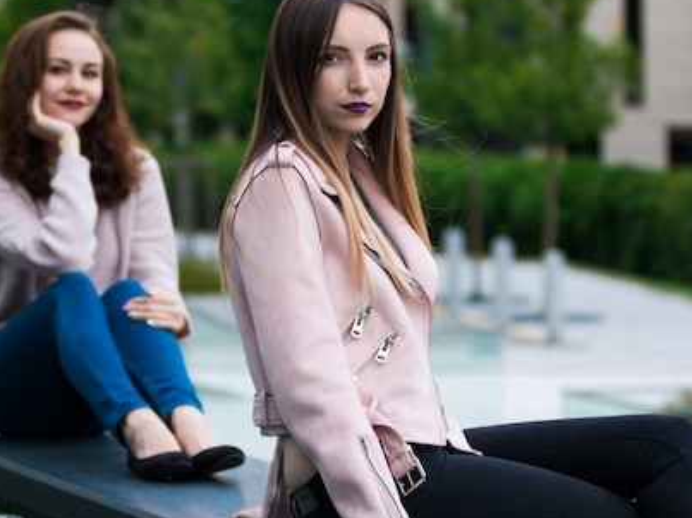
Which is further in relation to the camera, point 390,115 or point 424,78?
point 424,78

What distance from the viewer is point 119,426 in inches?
217

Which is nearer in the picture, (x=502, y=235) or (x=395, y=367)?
(x=395, y=367)

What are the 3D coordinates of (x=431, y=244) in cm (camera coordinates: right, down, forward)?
(18, -3, 447)

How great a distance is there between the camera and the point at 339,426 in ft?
13.0

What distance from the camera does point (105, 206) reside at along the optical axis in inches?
244

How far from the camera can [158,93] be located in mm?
36605

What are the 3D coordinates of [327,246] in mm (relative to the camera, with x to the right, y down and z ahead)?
(-37, -25, 4203)

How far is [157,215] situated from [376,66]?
2070 millimetres

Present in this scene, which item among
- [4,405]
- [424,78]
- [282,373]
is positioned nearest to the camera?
[282,373]

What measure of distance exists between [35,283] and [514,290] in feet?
72.5

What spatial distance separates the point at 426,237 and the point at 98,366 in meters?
1.46

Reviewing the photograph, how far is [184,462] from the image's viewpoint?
537 centimetres

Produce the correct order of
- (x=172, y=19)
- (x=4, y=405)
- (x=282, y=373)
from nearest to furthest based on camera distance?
(x=282, y=373) < (x=4, y=405) < (x=172, y=19)

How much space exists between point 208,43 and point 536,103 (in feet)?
32.0

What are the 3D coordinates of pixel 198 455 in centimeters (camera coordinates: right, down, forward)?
(-37, 50, 538)

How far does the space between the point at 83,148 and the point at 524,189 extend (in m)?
26.8

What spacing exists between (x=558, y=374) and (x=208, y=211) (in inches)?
416

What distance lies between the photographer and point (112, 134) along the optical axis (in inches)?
246

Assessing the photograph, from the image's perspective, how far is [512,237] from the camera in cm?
3365

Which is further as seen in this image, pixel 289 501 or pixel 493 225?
pixel 493 225

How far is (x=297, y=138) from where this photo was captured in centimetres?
425

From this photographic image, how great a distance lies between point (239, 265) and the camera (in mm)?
4193
